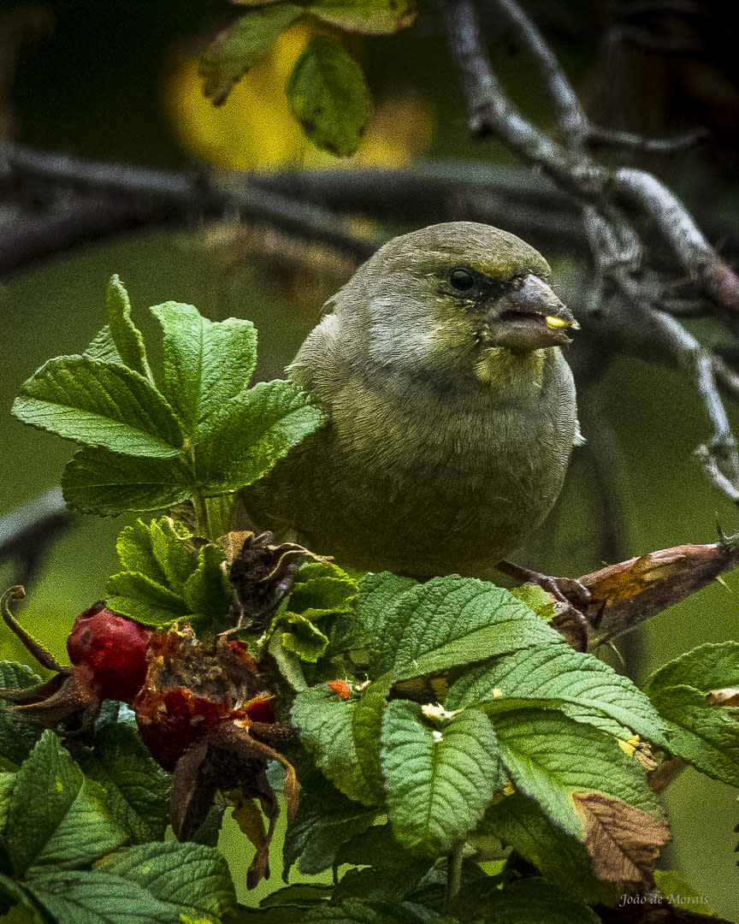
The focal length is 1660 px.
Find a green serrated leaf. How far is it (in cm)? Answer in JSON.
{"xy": [563, 685], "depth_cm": 37.9}
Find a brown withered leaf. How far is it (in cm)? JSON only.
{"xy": [240, 788], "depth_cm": 38.9}
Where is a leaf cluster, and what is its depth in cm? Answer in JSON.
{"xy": [165, 412], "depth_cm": 41.1}
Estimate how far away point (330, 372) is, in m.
0.604
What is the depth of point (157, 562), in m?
0.410
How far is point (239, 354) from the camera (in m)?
0.422
